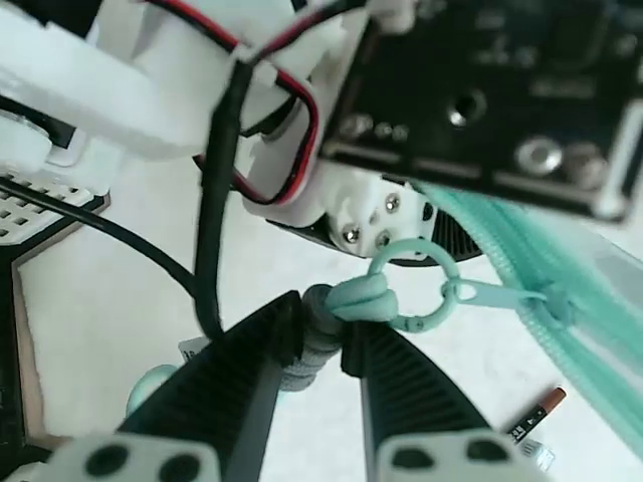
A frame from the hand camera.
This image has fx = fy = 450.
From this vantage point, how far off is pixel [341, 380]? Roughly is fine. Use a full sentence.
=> From the viewpoint of this photo, pixel [341, 380] is 31 centimetres away.
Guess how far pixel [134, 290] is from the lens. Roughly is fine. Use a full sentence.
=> Pixel [134, 290] is at a depth of 27 centimetres.
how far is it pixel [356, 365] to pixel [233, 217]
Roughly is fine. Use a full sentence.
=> From pixel [356, 365] to pixel [233, 217] it is 19 centimetres.
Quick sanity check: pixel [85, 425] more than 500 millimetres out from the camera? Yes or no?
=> No
